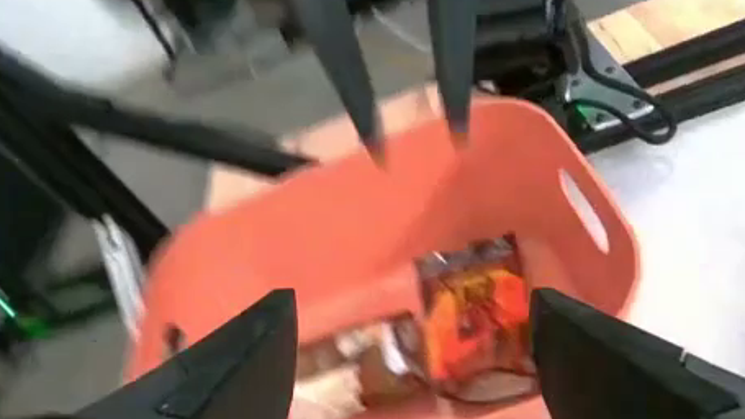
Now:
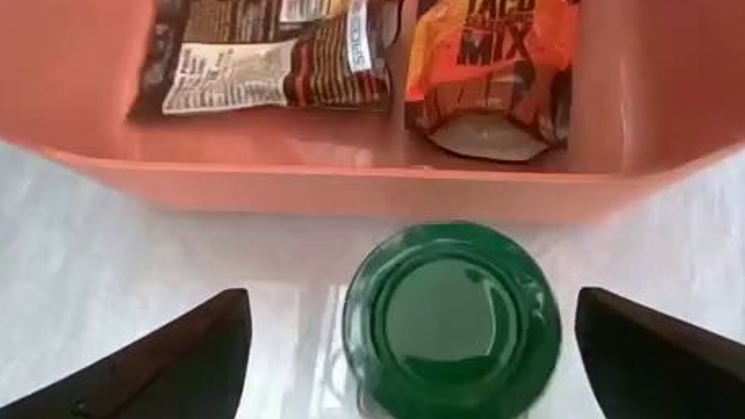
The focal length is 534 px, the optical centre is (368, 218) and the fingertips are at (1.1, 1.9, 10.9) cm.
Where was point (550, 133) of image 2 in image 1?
[531, 368]
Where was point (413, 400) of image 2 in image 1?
out of view
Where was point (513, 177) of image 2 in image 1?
[516, 409]
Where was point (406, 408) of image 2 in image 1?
out of view
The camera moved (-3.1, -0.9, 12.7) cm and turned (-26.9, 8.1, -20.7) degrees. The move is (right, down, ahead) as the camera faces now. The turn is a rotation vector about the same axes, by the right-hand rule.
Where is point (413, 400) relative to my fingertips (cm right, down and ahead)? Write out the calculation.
Match in image 1: out of view, so can't triangulate
Estimated depth ≈ 9.9 cm
Right of the camera = (x - centre x) × depth / focal length = (413 - 368) × 9.9 / 534 = 0.8 cm
Down from the camera = (y - centre y) × depth / focal length = (400 - 218) × 9.9 / 534 = 3.4 cm
From the fingertips = (right, down, depth) - fingertips = (0.8, 3.4, 9.9) - (1.1, 1.9, 10.9) = (-0.3, 1.5, -1.0) cm
Between the fingers? maybe
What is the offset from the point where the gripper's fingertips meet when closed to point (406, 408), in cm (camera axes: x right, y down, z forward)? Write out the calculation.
Match in image 1: out of view, so can't triangulate
Estimated depth ≈ 9.9 cm
Right of the camera = (x - centre x) × depth / focal length = (406 - 368) × 9.9 / 534 = 0.7 cm
Down from the camera = (y - centre y) × depth / focal length = (408 - 218) × 9.9 / 534 = 3.5 cm
From the fingertips = (right, down, depth) - fingertips = (0.7, 3.5, 9.9) - (1.1, 1.9, 10.9) = (-0.4, 1.6, -1.0) cm
Between the fingers? maybe
